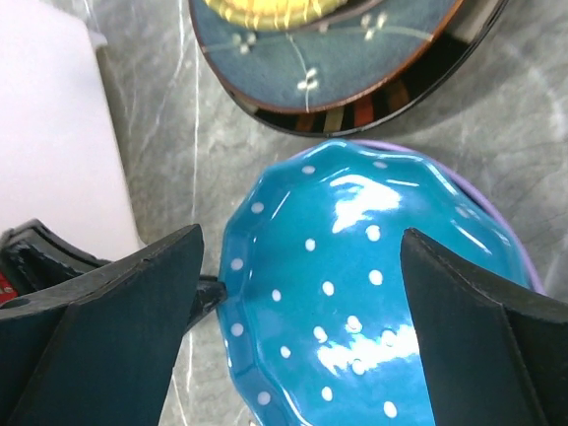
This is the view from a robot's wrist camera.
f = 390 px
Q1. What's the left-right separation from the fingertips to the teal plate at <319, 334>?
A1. 9 millimetres to the right.

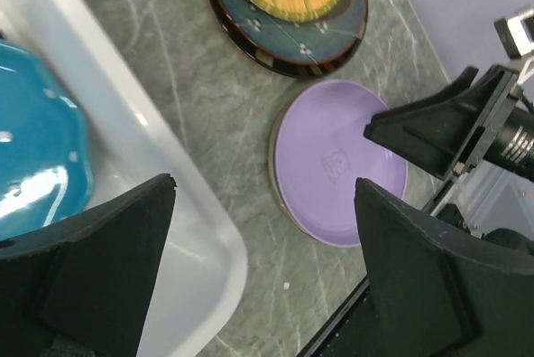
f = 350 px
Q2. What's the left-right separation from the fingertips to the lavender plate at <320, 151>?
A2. 55 millimetres to the right.

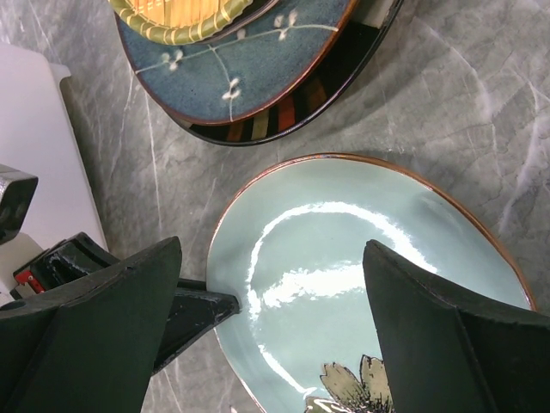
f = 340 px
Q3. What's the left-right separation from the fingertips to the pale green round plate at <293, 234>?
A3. 13 millimetres to the right.

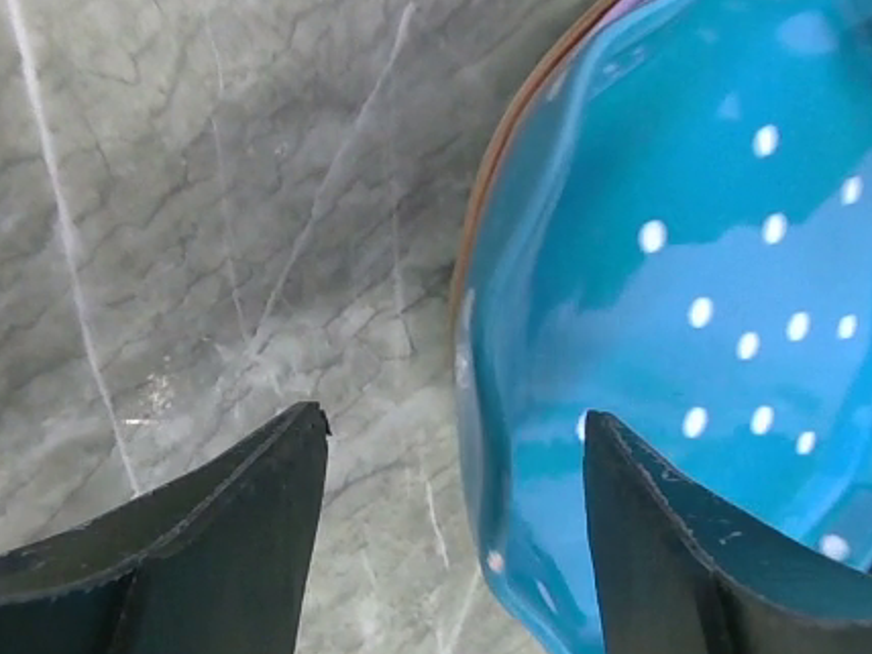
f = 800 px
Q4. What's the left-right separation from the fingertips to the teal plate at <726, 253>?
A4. 72 millimetres to the right.

